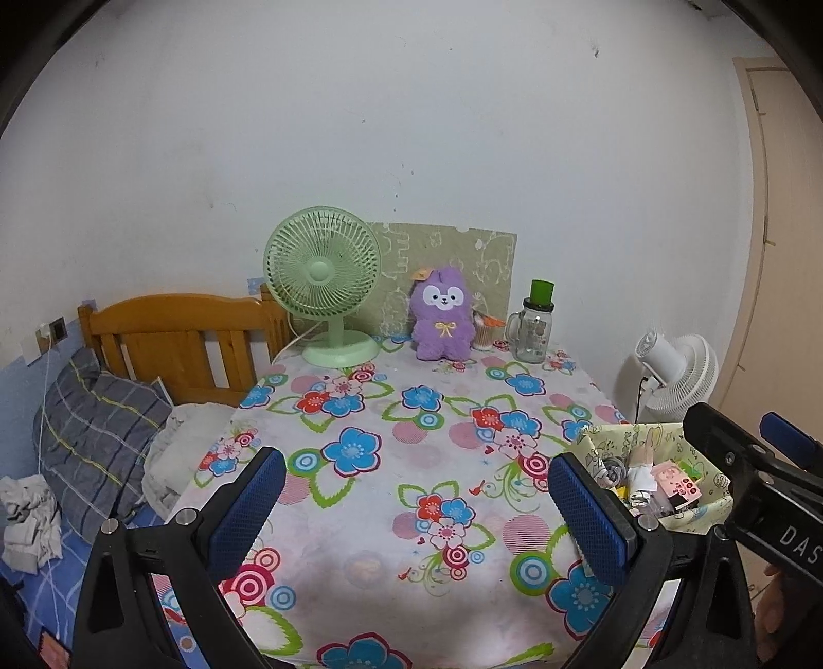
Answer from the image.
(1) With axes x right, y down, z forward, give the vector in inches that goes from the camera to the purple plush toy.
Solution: [2.3, -5.1, 26.9]
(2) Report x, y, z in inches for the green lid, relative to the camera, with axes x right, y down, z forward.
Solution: [10.8, -6.1, 25.2]
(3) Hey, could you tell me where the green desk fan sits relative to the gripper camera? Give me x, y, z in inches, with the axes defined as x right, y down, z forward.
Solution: [-6.2, -6.7, 19.8]
